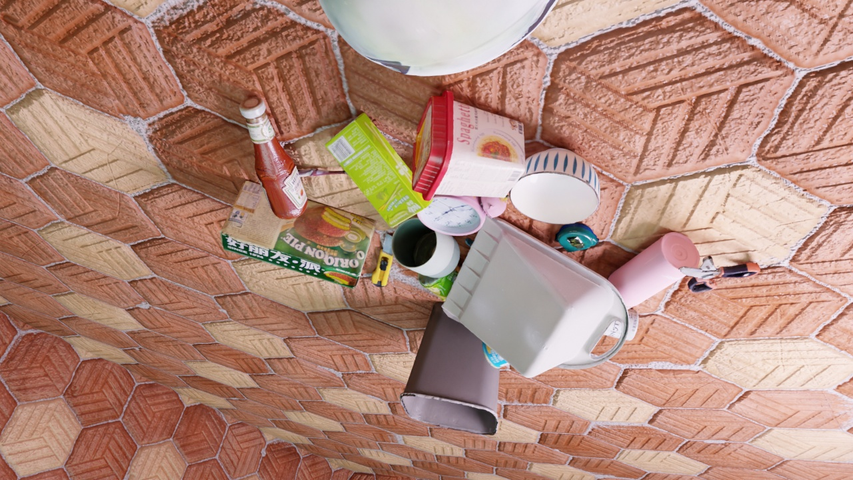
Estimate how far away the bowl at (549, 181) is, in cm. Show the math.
Edges: (509, 193), (600, 193)
True size ≈ 12.0 cm
Size in the image = 600 - 509 = 91 px
Focal length ≈ 610 px
Depth = focal length × true size / size in the image = 610 × 12.0 / 91 = 80.4 cm
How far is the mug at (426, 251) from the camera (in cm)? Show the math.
Edges: (393, 233), (457, 266)
True size ≈ 11.8 cm
Size in the image = √((457 - 393)² + (266 - 233)²) = 72 px
Depth = focal length × true size / size in the image = 610 × 11.8 / 72 = 100.0 cm
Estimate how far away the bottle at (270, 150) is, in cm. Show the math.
Edges: (246, 99), (298, 216)
True size ≈ 19.2 cm
Size in the image = √((298 - 246)² + (216 - 99)²) = 128 px
Depth = focal length × true size / size in the image = 610 × 19.2 / 128 = 91.5 cm
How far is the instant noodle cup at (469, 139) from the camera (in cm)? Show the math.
Edges: (413, 157), (525, 157)
True size ≈ 14.3 cm
Size in the image = 525 - 413 = 112 px
Depth = focal length × true size / size in the image = 610 × 14.3 / 112 = 77.9 cm
